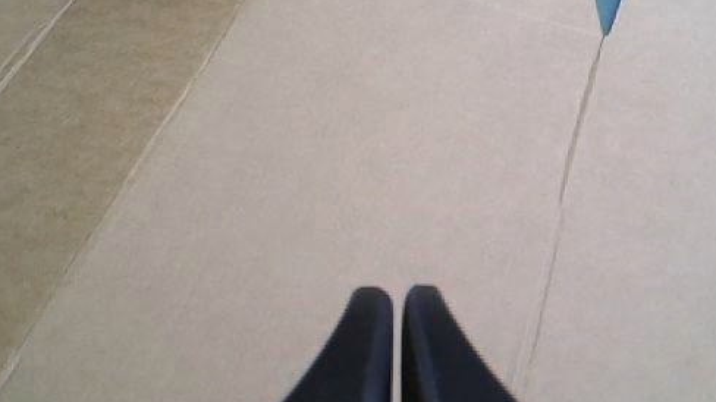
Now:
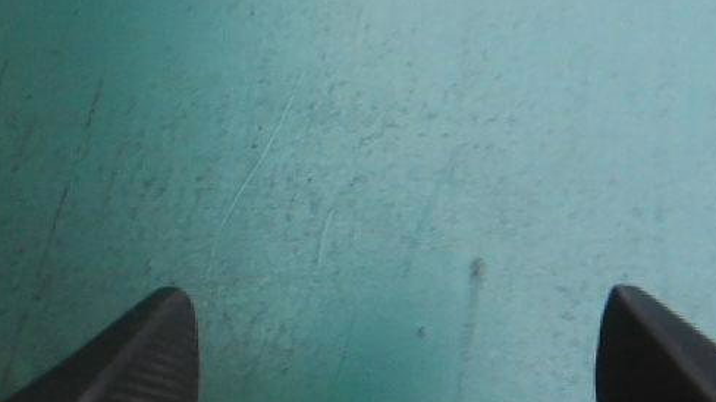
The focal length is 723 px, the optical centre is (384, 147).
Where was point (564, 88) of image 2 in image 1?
out of view
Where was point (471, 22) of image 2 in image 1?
out of view
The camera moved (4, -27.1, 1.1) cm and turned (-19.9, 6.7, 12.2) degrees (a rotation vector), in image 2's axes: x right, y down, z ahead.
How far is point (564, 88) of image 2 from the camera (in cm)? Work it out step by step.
In image 1: out of view, so can't triangulate
Depth by eye ≈ 35.8 cm
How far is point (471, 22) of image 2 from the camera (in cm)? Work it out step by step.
In image 1: out of view, so can't triangulate
Depth by eye ≈ 36.6 cm
